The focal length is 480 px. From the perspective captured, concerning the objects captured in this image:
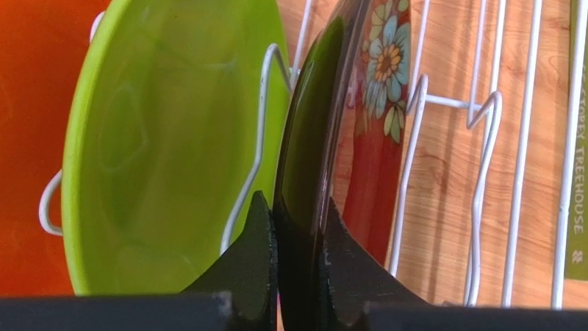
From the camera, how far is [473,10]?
27.5 centimetres

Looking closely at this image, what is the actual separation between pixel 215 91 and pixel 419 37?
0.153 m

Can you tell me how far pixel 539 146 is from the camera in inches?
10.42

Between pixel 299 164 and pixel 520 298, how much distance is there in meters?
0.199

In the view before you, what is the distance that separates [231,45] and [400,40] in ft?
0.198

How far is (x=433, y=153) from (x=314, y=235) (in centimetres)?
17.4

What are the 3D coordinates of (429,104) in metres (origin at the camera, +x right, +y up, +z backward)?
(0.076, 0.034, -0.265)

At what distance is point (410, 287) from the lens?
0.816 feet

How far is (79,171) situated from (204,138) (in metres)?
0.063

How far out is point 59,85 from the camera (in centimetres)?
17.4

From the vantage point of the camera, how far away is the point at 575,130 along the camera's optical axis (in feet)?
0.847

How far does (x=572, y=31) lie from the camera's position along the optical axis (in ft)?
0.895

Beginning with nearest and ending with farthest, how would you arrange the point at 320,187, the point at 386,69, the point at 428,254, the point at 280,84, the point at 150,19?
the point at 320,187 → the point at 150,19 → the point at 386,69 → the point at 280,84 → the point at 428,254

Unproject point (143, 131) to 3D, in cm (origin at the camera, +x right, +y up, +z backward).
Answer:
(-4.1, 0.9, -13.1)

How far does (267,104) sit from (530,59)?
17.6cm

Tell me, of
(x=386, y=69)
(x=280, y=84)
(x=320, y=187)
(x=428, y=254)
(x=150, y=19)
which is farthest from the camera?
(x=428, y=254)

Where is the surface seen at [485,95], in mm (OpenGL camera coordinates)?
(109, 40, -268)

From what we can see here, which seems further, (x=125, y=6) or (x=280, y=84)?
(x=280, y=84)

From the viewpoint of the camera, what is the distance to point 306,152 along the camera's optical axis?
4.18 inches

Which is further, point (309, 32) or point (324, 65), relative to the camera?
point (309, 32)

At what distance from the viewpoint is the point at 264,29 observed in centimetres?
17.8

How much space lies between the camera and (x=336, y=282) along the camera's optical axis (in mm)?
82

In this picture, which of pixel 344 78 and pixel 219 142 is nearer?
pixel 344 78
